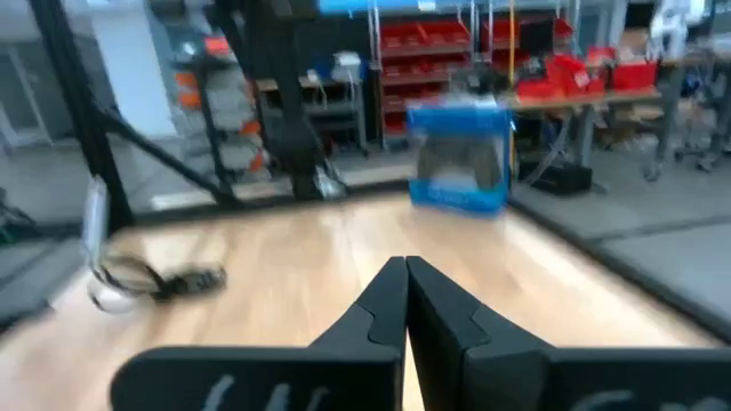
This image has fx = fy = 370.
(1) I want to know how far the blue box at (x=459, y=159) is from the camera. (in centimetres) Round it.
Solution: 62 cm
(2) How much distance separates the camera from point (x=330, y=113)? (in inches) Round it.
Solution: 123 in
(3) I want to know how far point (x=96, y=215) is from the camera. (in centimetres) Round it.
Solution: 62 cm
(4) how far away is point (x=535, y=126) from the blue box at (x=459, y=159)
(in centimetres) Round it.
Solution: 287 cm
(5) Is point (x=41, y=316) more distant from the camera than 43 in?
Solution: No
